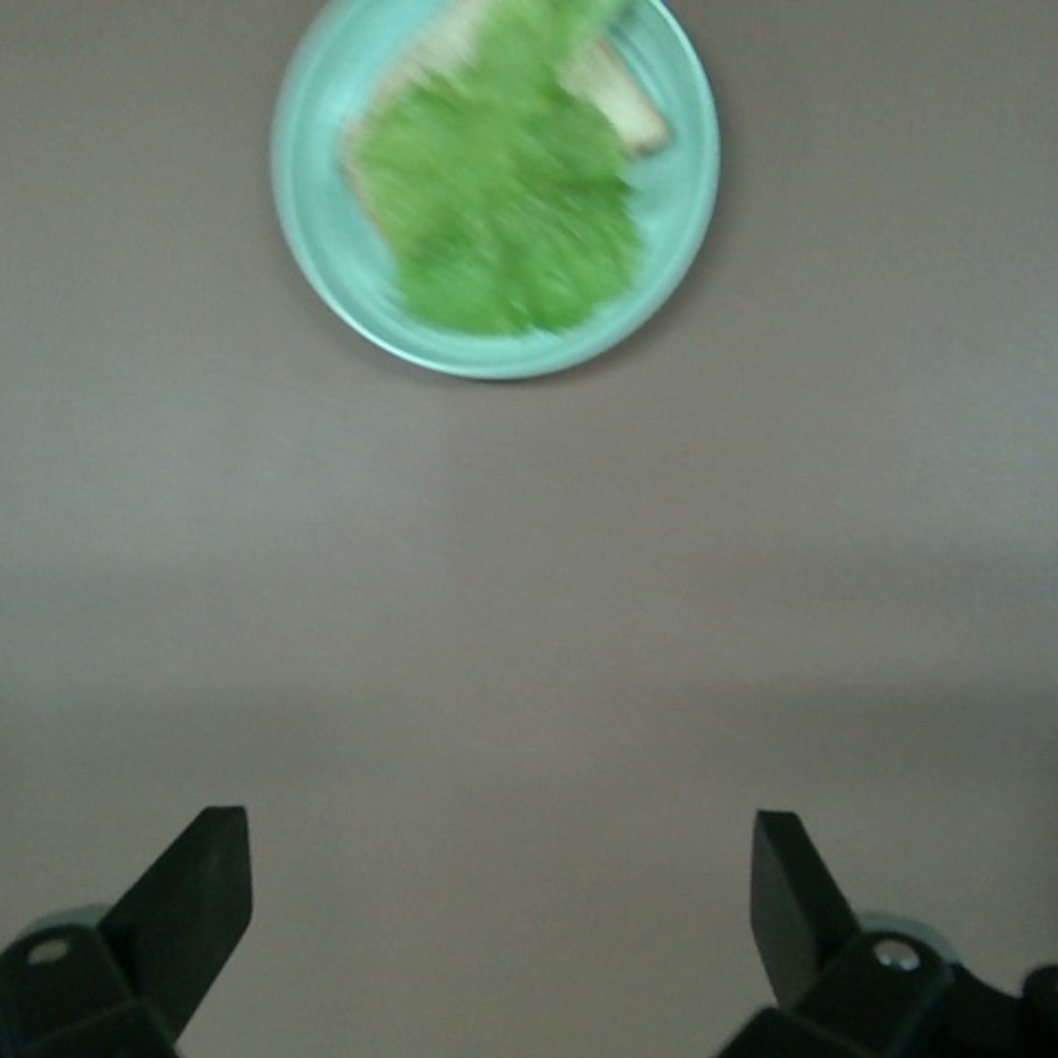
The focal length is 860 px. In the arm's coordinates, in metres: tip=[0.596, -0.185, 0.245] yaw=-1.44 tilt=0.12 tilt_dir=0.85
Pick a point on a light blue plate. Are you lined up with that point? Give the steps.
Light blue plate: pixel (358, 38)
Spot straight below the gripper: (574, 669)
Error right in the image ≈ -0.093 m
Error up in the image ≈ 0.294 m
Image right, in the arm's axes = (cos(yaw), sin(yaw)) = (cos(-1.44), sin(-1.44)) = (0.130, -0.991)
Image up, in the arm's axes = (-sin(yaw), cos(yaw)) = (0.991, 0.130)
Move = error right × image right + error up × image up = -0.093 × (0.130, -0.991) + 0.294 × (0.991, 0.130) = (0.279, 0.130) m
New position = tip + move = (0.596, -0.185) + (0.279, 0.130) = (0.875, -0.055) m
Distance to move = √(0.279² + 0.130²) = 0.308 m
Lined up (within 0.02 m)? 0.308 ≥ 0.02, so no
